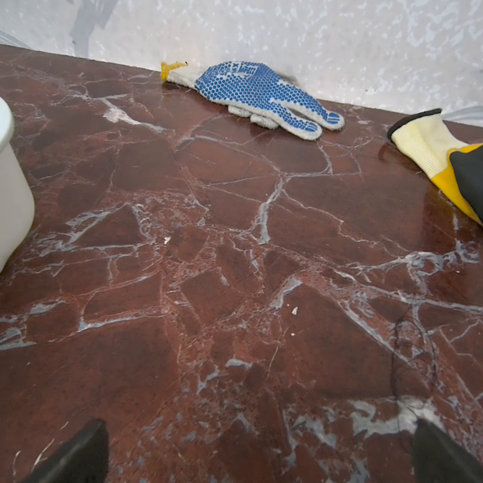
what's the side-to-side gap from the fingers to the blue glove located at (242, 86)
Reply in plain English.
Laterally, the blue glove located at (242, 86) lies away from the gripper tips by 2.0 cm to the left.
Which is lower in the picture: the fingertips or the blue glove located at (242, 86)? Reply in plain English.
The fingertips are lower in the picture.
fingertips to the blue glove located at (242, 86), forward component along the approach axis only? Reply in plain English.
Looking down the gripper's axis, the fingertips are behind the blue glove located at (242, 86) by 31.3 cm.
